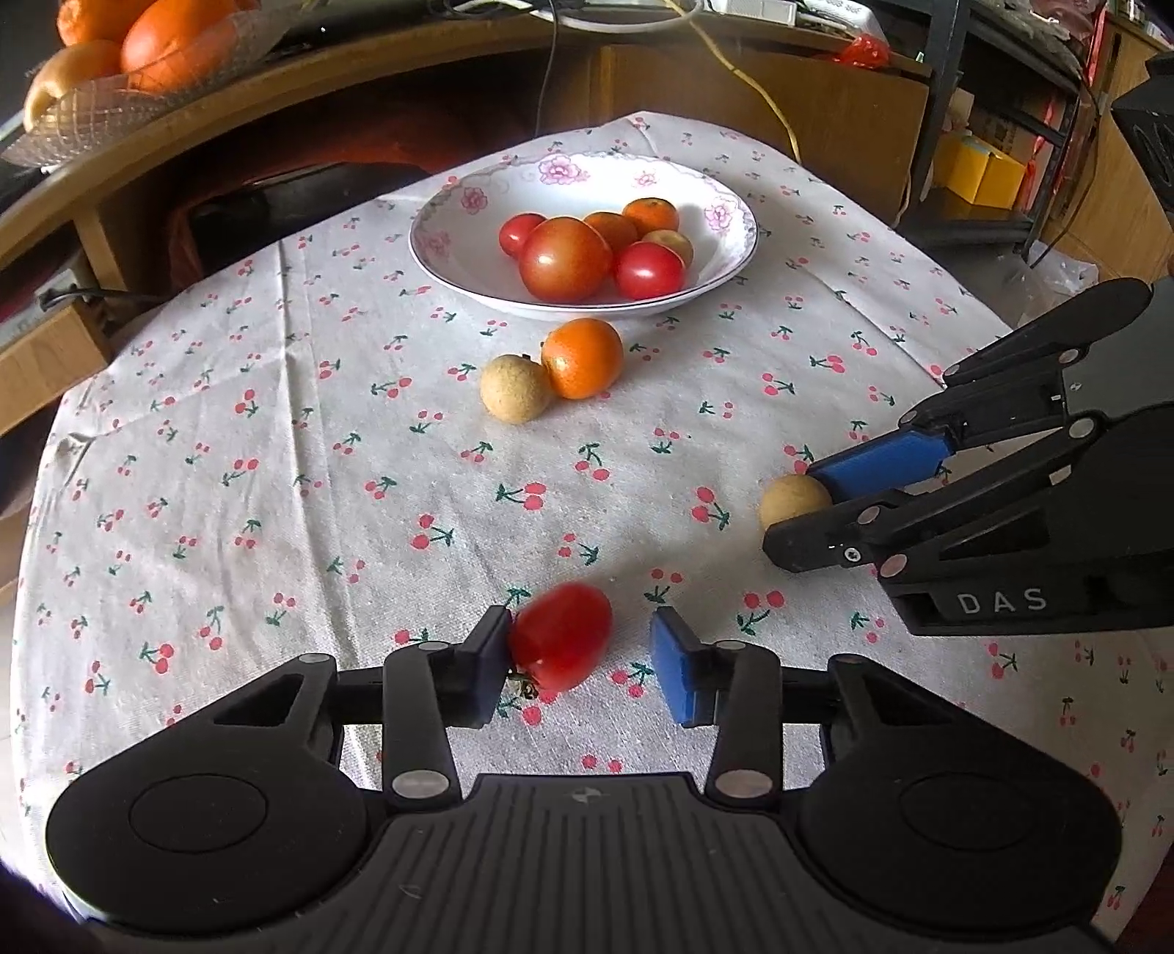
How does the white floral-rimmed ceramic bowl at (455, 241) compare with the small round tan fruit at (789, 498) in distance from the camera? Answer farther or closer. Farther.
in the image, relative to the white floral-rimmed ceramic bowl at (455, 241), is the small round tan fruit at (789, 498) left or right? Right.
Is the width of the orange mandarin greater than 60 millimeters? Reply YES or NO. NO.
Does the small round tan fruit at (789, 498) appear to the left or to the right of the orange mandarin in the frame? Right.
